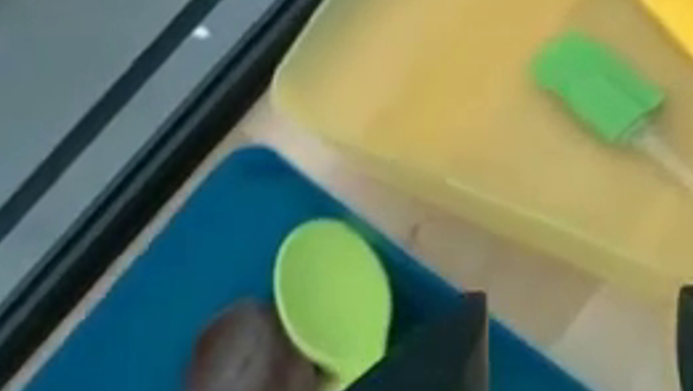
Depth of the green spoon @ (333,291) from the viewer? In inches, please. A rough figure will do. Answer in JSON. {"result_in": 14}
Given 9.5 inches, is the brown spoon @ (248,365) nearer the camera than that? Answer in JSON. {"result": false}
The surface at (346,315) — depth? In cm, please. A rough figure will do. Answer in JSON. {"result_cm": 34}
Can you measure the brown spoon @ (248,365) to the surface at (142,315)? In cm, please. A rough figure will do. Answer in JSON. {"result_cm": 5}
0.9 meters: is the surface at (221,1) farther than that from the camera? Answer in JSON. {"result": true}
